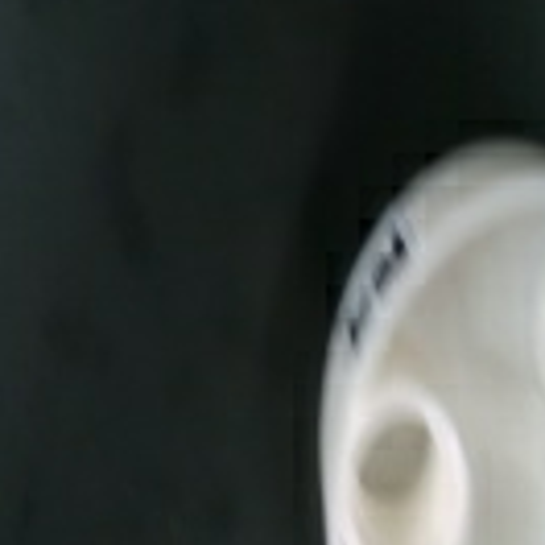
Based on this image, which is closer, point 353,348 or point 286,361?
point 353,348

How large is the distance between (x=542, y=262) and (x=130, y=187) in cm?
11.5

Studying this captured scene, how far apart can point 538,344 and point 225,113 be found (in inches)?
3.71

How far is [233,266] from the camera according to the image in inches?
7.49

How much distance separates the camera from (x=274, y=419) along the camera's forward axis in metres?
0.196

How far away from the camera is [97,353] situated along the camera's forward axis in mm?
194

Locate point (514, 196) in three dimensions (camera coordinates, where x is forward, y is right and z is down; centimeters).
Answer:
(15.9, 5.7, -1.0)

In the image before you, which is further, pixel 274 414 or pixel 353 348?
pixel 274 414

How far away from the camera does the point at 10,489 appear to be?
19.9 cm

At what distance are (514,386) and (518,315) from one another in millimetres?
11

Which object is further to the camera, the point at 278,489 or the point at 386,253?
the point at 278,489

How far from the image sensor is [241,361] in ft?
0.636

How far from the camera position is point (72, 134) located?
18.5cm

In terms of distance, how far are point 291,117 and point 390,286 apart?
4.1cm

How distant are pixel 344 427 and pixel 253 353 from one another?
1.45 inches

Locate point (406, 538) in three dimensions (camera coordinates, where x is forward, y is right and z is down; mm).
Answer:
(185, 38, 42)

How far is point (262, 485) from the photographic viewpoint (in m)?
0.199

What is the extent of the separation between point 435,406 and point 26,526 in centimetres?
12.6

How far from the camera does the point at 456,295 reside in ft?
0.611

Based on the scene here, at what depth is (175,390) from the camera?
7.68 inches

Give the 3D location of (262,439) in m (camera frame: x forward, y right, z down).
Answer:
(0.197, -0.003, 0.029)
